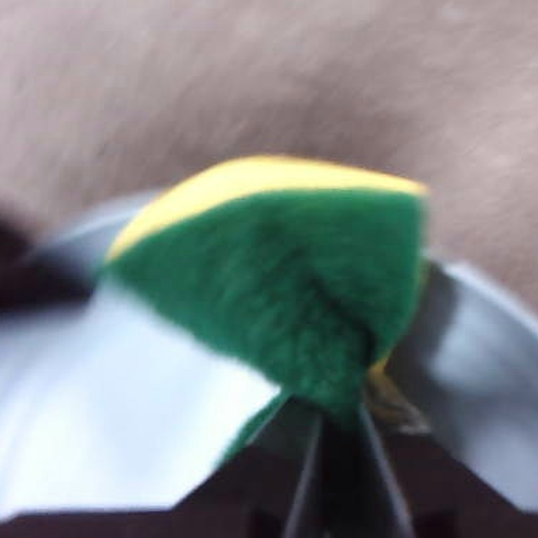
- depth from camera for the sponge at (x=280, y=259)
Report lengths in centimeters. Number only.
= 12.1
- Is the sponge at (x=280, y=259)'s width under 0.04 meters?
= no
